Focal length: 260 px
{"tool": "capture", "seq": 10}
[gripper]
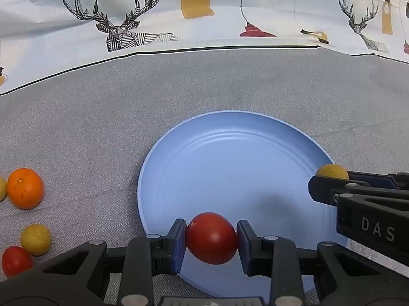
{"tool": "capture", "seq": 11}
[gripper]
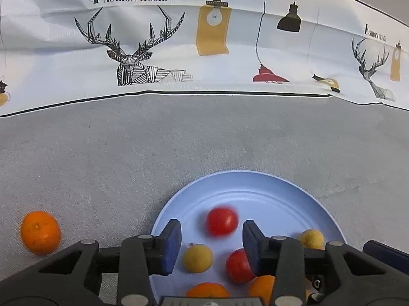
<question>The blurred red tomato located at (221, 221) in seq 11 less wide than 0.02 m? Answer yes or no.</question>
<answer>no</answer>
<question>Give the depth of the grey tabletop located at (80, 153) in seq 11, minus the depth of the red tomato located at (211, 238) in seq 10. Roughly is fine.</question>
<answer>0.13 m</answer>
